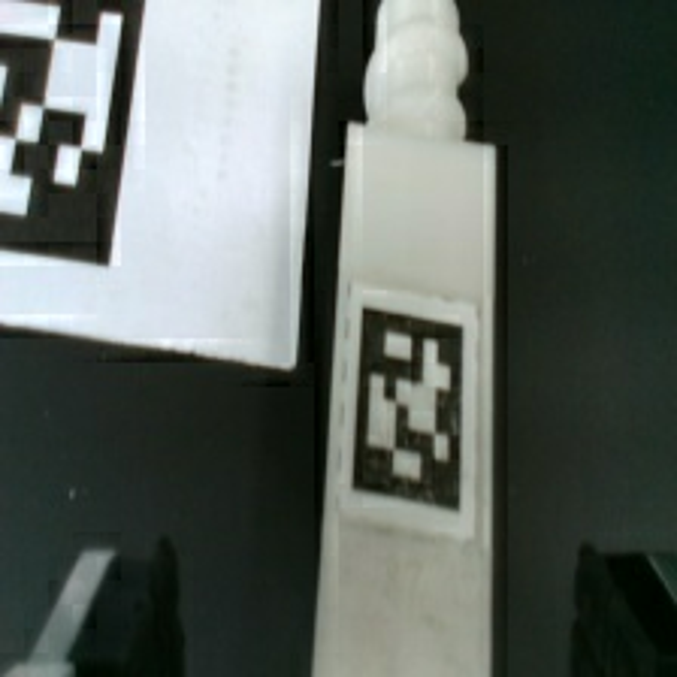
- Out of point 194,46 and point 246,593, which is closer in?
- Point 246,593.
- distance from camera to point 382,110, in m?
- Around 0.11 m.
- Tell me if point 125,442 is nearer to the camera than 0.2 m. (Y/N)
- Y.
